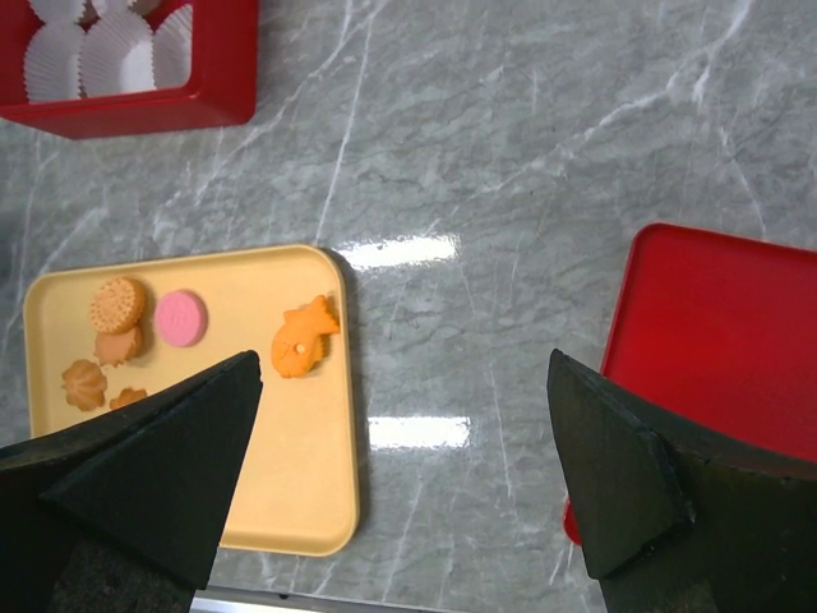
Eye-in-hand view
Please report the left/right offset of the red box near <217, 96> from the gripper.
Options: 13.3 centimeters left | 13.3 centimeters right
13.3 centimeters left
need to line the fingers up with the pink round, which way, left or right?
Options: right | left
left
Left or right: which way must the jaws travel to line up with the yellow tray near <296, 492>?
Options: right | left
left
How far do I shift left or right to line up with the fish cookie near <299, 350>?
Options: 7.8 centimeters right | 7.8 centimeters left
7.8 centimeters left
